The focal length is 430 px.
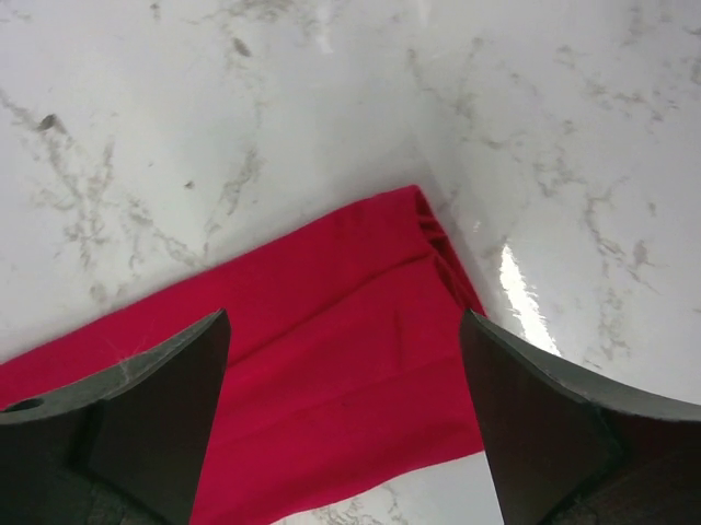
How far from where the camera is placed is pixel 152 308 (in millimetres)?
259

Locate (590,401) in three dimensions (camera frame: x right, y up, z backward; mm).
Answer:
(42, -24, -74)

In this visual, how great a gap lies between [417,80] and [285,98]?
2.75 inches

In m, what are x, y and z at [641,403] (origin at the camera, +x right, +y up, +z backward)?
(0.050, -0.024, -0.072)

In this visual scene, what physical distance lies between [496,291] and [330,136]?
119 millimetres

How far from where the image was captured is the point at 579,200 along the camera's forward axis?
0.205 meters

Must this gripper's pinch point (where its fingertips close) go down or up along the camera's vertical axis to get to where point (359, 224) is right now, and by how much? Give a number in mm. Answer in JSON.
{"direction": "up", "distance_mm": 41}

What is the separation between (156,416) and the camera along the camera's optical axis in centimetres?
9.3

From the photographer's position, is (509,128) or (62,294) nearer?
(509,128)

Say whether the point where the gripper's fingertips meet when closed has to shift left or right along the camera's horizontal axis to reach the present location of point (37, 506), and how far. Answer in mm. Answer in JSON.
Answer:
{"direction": "left", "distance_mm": 43}

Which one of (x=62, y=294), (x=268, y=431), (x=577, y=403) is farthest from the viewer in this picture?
(x=62, y=294)

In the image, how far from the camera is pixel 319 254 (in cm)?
23.0

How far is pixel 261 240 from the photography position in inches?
9.57

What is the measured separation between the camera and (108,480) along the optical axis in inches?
2.96

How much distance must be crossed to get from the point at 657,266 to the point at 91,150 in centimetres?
31.6

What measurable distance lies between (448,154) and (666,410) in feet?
0.549

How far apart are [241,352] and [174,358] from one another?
0.151 metres

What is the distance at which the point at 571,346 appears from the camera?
21.6cm

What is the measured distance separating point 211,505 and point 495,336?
0.246 meters

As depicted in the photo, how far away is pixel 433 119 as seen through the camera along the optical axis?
213 mm

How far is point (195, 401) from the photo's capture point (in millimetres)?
117

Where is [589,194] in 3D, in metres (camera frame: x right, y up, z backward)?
(0.116, 0.033, -0.204)

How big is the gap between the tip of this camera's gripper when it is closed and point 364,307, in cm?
8.1

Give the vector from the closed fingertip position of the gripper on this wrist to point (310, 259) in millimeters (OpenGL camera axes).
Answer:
(-19, 23, -83)

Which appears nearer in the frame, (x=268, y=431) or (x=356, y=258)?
(x=356, y=258)

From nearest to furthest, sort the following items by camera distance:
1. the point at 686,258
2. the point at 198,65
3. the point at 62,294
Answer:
the point at 686,258, the point at 198,65, the point at 62,294

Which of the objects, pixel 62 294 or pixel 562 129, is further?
pixel 62 294
